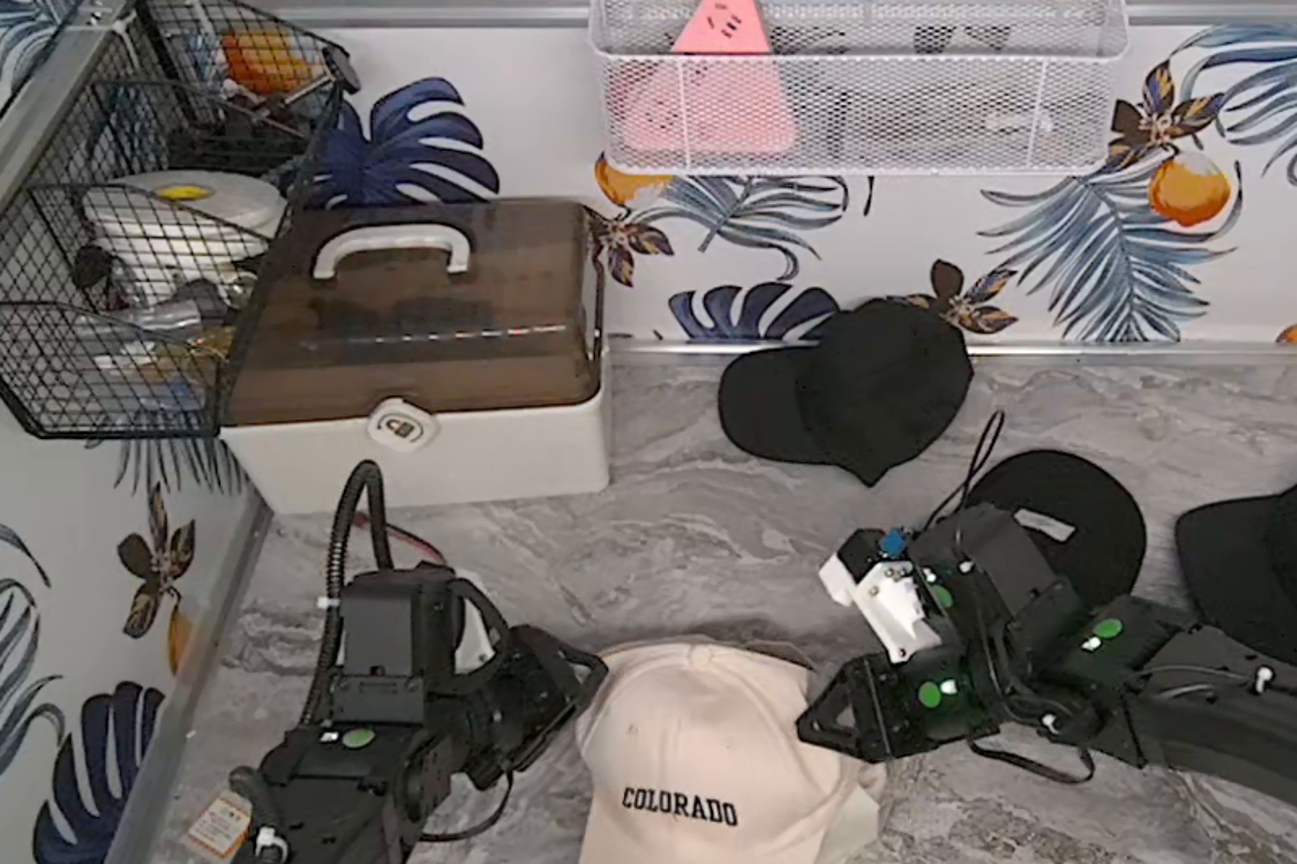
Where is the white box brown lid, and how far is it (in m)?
(391, 346), 1.126 m
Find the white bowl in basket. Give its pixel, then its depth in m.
(200, 240), 0.818 m
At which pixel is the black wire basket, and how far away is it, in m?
(109, 271), 0.853 m
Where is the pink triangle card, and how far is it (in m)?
(717, 93), 0.905 m
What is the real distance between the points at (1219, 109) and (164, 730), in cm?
104.9
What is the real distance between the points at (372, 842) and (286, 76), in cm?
67.3
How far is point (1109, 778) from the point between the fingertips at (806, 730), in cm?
27.3
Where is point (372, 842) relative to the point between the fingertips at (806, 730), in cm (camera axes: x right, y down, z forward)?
-20.6, 0.4, -25.0
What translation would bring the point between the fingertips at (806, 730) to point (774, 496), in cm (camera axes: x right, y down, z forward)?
-3.2, -15.8, 30.2
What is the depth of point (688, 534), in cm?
109.6
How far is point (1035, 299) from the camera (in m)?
1.233
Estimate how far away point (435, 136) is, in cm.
108.3
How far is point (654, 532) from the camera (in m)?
1.098
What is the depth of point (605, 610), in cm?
104.8
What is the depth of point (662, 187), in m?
1.128
